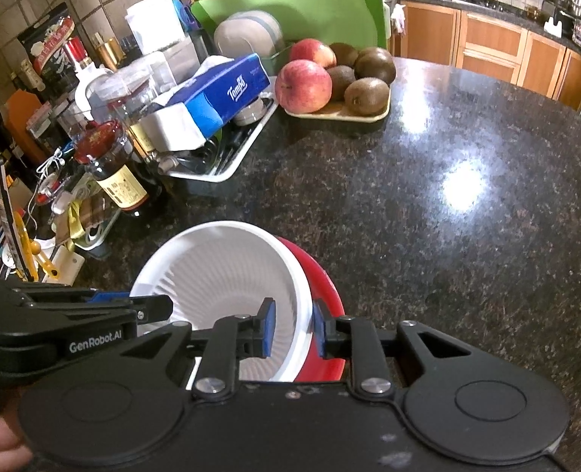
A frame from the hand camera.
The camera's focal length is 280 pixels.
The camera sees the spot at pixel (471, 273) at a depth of 23 cm.
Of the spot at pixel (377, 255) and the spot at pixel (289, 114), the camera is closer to the spot at pixel (377, 255).
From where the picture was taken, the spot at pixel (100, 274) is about 32 cm away.
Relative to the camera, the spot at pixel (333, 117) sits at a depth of 37 cm.
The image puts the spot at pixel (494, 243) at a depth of 24 cm.
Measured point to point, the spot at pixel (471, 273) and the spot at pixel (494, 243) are 5 cm apart.
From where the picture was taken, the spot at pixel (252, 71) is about 36 cm away.
